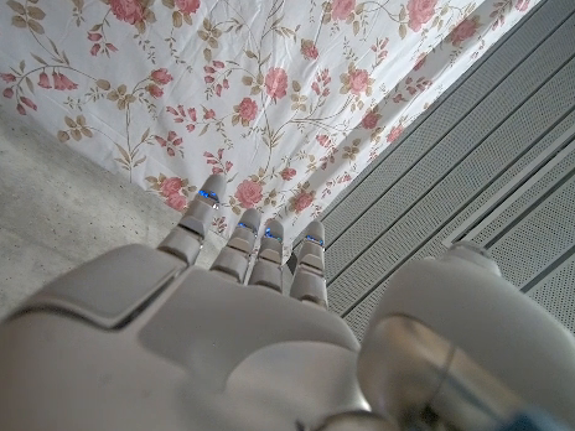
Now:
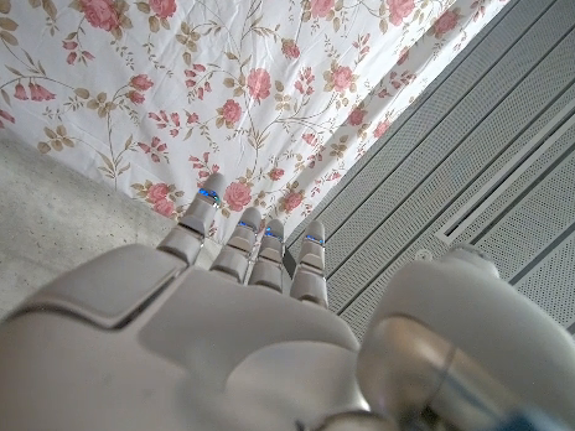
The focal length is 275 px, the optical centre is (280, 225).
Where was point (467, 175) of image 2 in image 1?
[477, 184]
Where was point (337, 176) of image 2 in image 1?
[348, 178]
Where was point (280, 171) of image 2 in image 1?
[292, 171]
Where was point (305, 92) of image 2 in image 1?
[321, 93]
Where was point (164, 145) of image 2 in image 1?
[180, 139]
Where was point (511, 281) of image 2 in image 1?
[521, 289]
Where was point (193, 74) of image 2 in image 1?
[213, 71]
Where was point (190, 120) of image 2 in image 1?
[206, 116]
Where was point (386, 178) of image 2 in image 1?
[394, 184]
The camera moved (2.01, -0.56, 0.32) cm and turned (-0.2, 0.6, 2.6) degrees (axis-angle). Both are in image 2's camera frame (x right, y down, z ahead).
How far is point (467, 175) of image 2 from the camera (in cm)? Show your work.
Same point in image 1: (477, 184)
Lens distortion: small
With the camera's turn undone = (477, 184) rotated by (0.2, -0.6, -2.6) degrees = (471, 175)
Shift in x = 471 - 467 = 4 px, too small to triangulate
Depth ≈ 137.9 cm
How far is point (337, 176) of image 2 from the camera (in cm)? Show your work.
Same point in image 1: (348, 178)
Lens distortion: small
With the camera's turn undone = (348, 178) rotated by (0.2, -0.6, -2.6) degrees = (343, 174)
Shift in x = 343 - 337 = 6 px, too small to triangulate
Depth ≈ 86.4 cm
